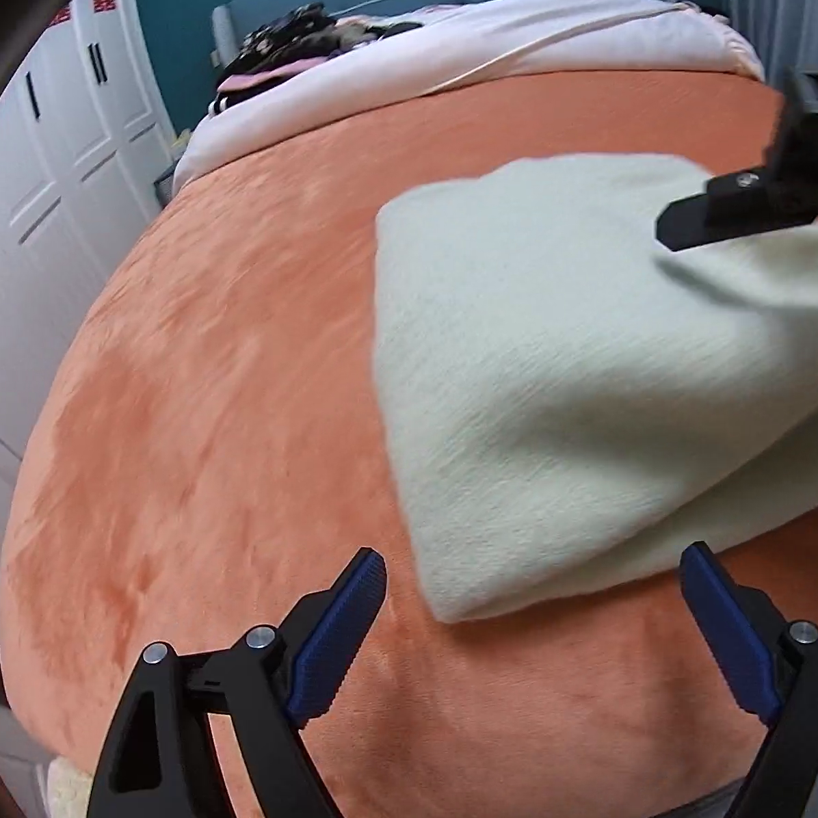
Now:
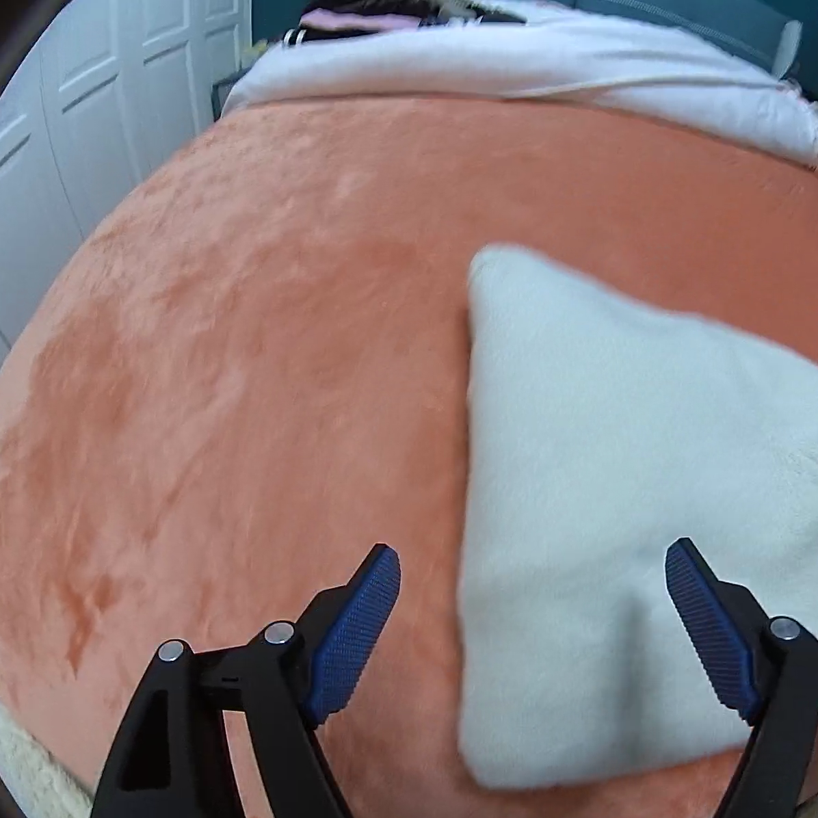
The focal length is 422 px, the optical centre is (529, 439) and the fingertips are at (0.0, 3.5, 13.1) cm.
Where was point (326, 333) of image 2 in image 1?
[326, 284]
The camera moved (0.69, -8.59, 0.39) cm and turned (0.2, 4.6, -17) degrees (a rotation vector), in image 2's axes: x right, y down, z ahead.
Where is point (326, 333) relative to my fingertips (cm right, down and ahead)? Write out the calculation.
Same point in image 1: (326, 284)
Lens distortion: too large to triangulate
Estimated depth ≈ 25.9 cm
Right of the camera ≈ -13.9 cm
Down from the camera ≈ -7.2 cm
From the fingertips = (right, down, depth) - fingertips = (-13.9, -7.2, 25.9) - (0.0, 3.5, 13.1) = (-13.9, -10.7, 12.8) cm
If I closed now, would that point be between the fingertips? no
